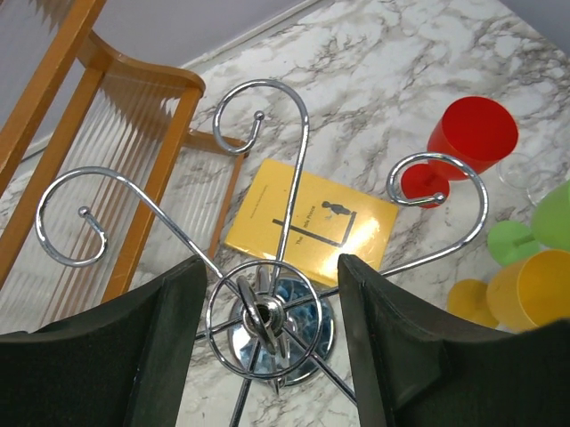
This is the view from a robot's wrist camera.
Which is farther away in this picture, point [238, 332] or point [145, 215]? Point [238, 332].
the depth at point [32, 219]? Roughly 14.3 inches.
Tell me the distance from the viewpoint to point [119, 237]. Roughly 20.2 inches.
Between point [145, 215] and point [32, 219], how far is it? Roughly 4.8 inches.
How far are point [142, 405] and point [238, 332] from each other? Roughly 15.6 inches.
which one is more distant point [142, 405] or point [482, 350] Point [142, 405].
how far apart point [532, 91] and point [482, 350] Roughly 28.2 inches.
